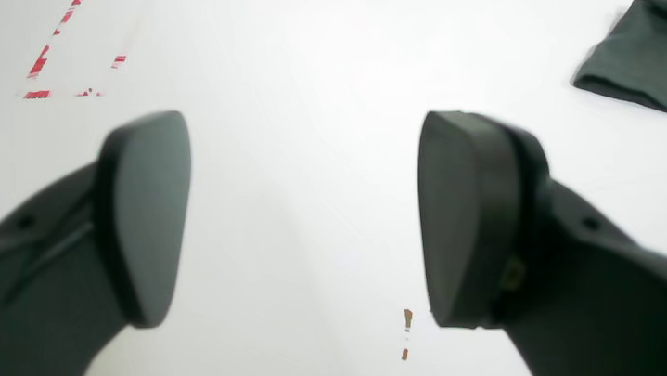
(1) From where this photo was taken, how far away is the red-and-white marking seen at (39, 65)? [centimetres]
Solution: Its depth is about 40.0 centimetres.
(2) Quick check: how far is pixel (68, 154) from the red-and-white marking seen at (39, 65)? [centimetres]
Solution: About 12.3 centimetres.
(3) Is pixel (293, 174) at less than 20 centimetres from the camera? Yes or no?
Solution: no
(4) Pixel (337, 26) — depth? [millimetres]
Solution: 356 millimetres or so.
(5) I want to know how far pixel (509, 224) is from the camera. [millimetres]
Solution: Its depth is about 81 millimetres.
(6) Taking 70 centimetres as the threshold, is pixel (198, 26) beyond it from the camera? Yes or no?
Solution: no
